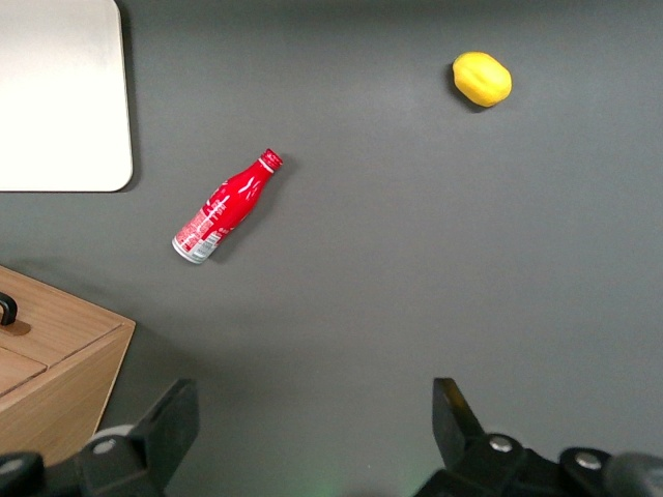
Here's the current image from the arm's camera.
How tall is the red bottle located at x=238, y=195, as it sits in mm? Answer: 64 millimeters
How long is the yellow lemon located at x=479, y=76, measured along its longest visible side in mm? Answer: 79 millimeters
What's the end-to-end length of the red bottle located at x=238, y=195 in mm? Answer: 182 millimeters
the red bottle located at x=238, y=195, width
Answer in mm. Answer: 51 millimeters
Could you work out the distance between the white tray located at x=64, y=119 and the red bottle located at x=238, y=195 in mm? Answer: 286 millimeters
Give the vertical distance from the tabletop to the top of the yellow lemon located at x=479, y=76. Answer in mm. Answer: 53 millimeters
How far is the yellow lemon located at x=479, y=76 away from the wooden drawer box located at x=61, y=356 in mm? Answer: 613 millimeters
